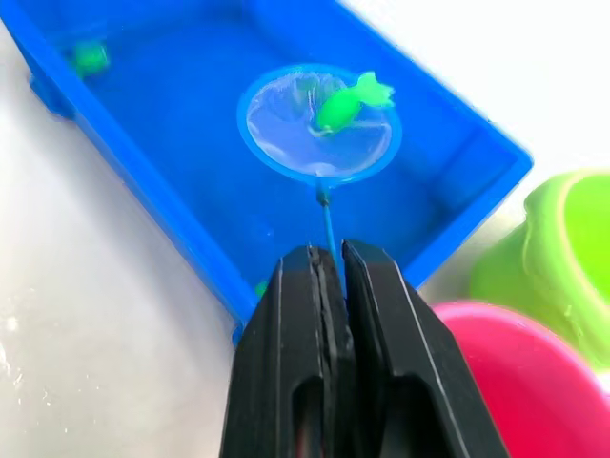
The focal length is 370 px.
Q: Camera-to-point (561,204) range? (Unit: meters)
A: roughly 0.18 meters
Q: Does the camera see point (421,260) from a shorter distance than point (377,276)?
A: no
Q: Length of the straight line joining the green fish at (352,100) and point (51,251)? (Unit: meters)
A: roughly 0.19 meters
